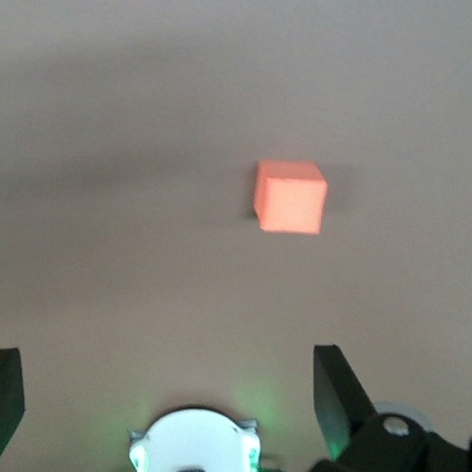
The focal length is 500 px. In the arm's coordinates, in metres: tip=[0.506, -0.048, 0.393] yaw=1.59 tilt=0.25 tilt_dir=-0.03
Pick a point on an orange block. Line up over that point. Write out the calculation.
Orange block: pixel (291, 187)
Where the gripper would land: (191, 97)
Gap right in the picture ≈ 0.103 m
Gap up in the picture ≈ -0.086 m
Picture right, in the arm's axes = (cos(yaw), sin(yaw)) = (cos(1.59), sin(1.59)) = (-0.019, 1.000)
Picture up, in the arm's axes = (-sin(yaw), cos(yaw)) = (-1.000, -0.019)
Move = gap right · picture right + gap up · picture up = 0.103 · (-0.019, 1.000) + (-0.086) · (-1.000, -0.019) = (0.084, 0.105) m
Goal = tip + move = (0.506, -0.048) + (0.084, 0.105) = (0.590, 0.057) m
Distance to move = √(0.084² + 0.105²) = 0.134 m
Lined up to begin with (within 0.02 m)? 0.134 ≥ 0.02, so no
